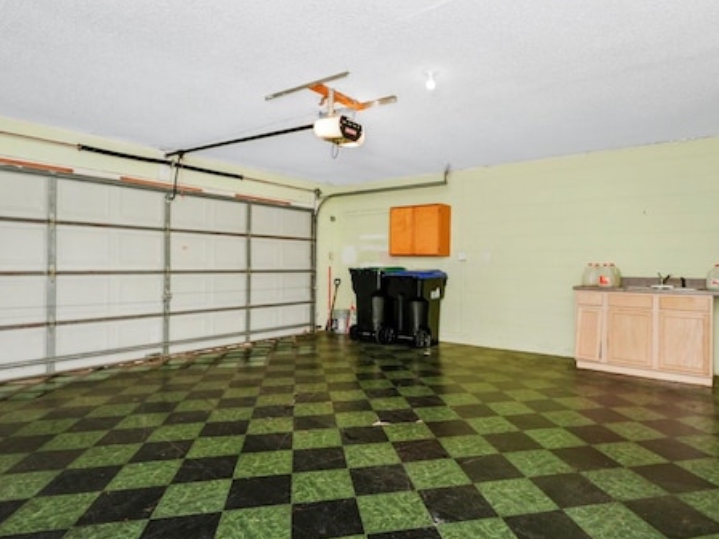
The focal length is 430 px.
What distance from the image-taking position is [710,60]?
10.2 ft

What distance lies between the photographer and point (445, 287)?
746cm

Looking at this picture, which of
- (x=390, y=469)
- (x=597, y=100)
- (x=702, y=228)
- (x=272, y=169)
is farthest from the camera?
(x=272, y=169)

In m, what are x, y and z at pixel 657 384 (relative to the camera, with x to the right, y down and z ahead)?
(3.49, 1.33, 4.73)

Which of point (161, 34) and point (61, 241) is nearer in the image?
point (161, 34)

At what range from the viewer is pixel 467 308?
7.26 m

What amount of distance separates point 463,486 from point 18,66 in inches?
192

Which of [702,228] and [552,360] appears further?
[552,360]

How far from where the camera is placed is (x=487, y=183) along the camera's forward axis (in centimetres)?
698

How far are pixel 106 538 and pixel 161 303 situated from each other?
15.4ft

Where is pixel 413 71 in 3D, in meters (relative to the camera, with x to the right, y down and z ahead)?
(0.48, -1.70, 3.55)

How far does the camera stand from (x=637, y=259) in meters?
5.54

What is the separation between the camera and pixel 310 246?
8.73m

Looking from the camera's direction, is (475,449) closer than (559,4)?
No

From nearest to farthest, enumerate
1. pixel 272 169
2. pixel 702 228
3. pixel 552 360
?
pixel 702 228 < pixel 552 360 < pixel 272 169

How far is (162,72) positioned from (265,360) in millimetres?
3889

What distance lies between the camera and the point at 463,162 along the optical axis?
678 centimetres

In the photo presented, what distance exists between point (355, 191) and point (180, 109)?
14.0 feet

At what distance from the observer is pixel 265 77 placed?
3816mm

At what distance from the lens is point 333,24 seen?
9.46 ft

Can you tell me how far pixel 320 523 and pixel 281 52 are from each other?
10.6 feet

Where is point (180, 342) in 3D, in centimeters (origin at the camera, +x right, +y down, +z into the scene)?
(-266, 108, 681)

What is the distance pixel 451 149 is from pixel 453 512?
16.0 feet
